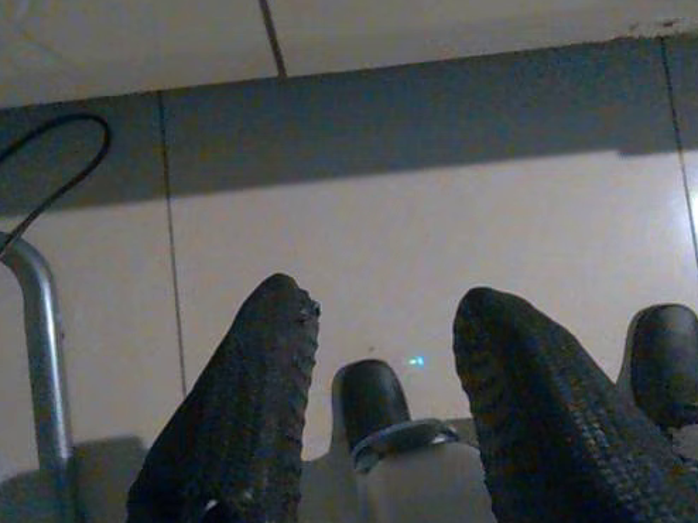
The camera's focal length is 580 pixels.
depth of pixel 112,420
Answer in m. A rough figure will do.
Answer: 0.61 meters
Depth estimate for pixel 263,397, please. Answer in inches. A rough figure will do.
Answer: 3 inches
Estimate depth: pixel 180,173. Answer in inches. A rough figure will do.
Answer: 25 inches
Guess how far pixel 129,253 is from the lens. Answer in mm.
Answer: 623 millimeters
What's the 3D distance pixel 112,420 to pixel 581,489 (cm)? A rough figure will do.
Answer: 63 centimeters
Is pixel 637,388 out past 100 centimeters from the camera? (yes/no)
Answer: no
